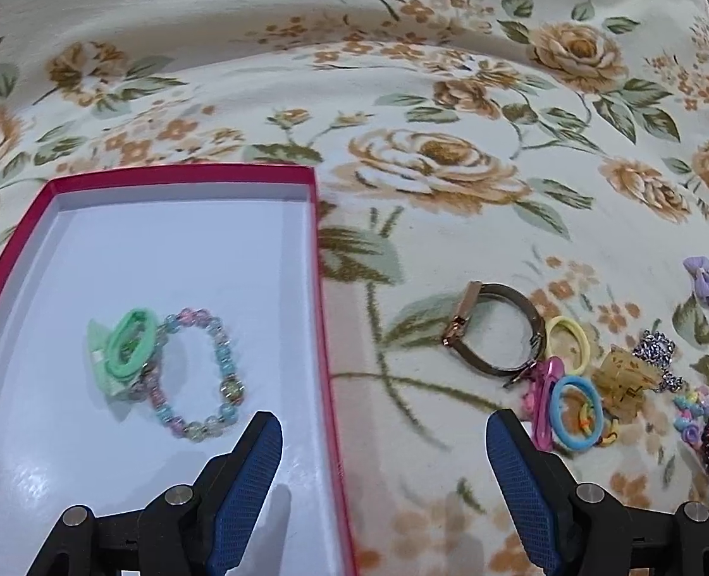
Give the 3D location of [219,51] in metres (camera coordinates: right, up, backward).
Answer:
(-0.162, 0.279, -0.378)

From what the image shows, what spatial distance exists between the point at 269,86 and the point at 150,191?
18.5cm

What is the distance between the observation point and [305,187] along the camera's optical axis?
0.267 meters

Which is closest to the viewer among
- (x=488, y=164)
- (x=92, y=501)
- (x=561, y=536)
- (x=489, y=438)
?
(x=561, y=536)

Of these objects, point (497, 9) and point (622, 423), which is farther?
point (497, 9)

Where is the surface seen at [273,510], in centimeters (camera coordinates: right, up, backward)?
(-3.6, -9.3, -14.3)

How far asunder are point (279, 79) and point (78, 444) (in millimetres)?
372

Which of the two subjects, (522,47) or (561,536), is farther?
(522,47)

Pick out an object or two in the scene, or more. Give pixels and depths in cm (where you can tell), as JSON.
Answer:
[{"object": "watch", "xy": [496, 337], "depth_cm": 20.9}, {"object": "purple bow", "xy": [702, 279], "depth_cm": 24.0}, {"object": "green hair tie", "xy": [129, 341]}, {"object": "silver chain", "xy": [656, 356]}, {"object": "floral blanket", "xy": [379, 74], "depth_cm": 38.9}, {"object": "pastel beaded bracelet", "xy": [202, 375]}]

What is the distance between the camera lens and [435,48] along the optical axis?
17.15 inches

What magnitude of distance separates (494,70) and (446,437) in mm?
480

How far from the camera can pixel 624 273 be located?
252 millimetres

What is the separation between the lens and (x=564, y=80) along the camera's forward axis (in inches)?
18.69

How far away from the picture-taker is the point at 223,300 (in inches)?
8.22

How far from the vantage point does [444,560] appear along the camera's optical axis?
128mm

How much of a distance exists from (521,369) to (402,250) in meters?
0.104

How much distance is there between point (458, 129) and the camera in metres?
0.349

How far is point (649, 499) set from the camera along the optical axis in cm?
13.9
